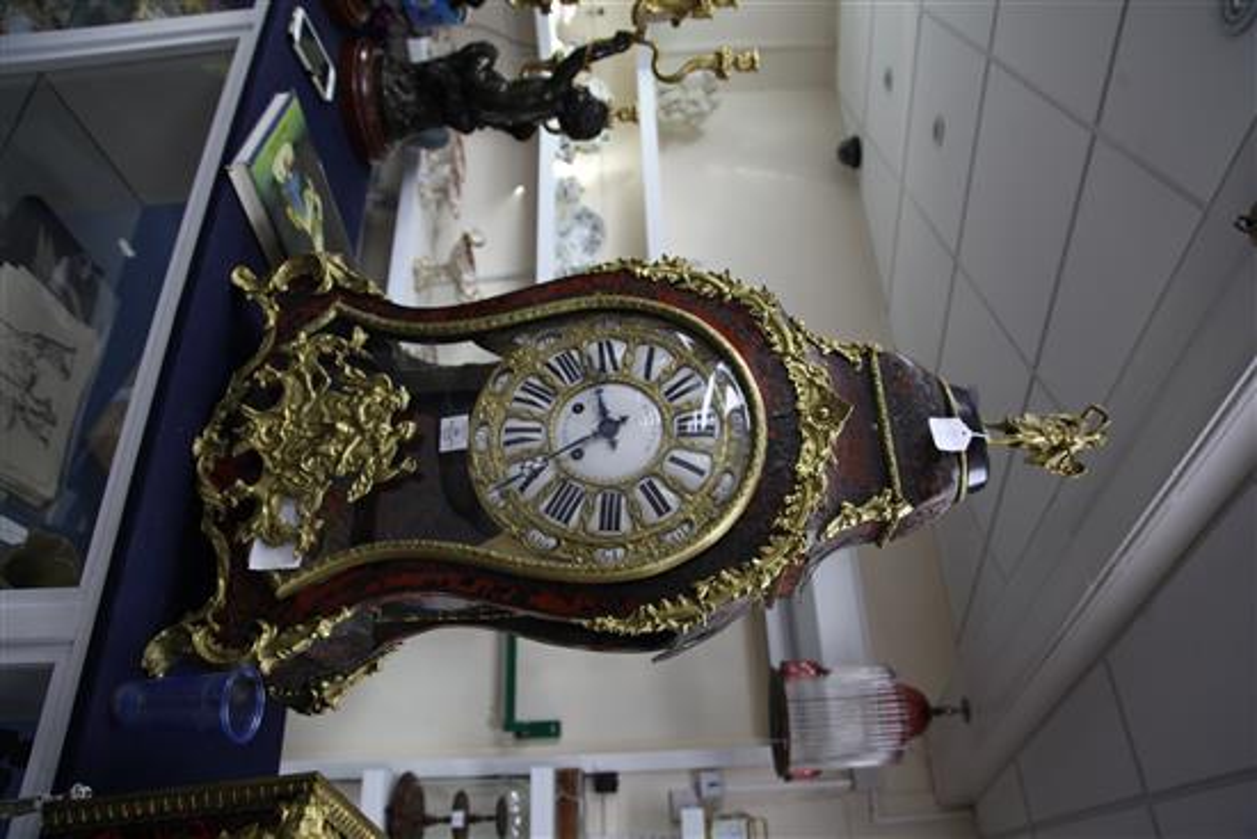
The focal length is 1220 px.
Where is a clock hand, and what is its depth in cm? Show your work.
Position in the image: (547, 458)
Edge pixels: (492, 488), (625, 417)
Size in the image = √((625 - 492)² + (488 - 417)²) = 151 px
Actual size ≈ 12.3 cm
Distance from the camera = focal length × actual size / size in the image = 1220 × 12.3 / 151 = 99.4 cm
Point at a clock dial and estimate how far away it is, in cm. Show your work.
Position in the image: (615, 442)
Edge pixels: (471, 451), (759, 433)
Size in the image = √((759 - 471)² + (451 - 433)²) = 289 px
Actual size ≈ 23.8 cm
Distance from the camera = focal length × actual size / size in the image = 1220 × 23.8 / 289 = 100.5 cm
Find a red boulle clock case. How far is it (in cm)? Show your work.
Position in the image: (428, 517)
Edge pixels: (209, 510), (977, 428)
Size in the image = √((977 - 209)² + (510 - 428)²) = 772 px
Actual size ≈ 64.3 cm
Distance from the camera = focal length × actual size / size in the image = 1220 × 64.3 / 772 = 101.6 cm
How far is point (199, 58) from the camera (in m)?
1.398
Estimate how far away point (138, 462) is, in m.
1.024
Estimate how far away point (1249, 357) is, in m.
0.911
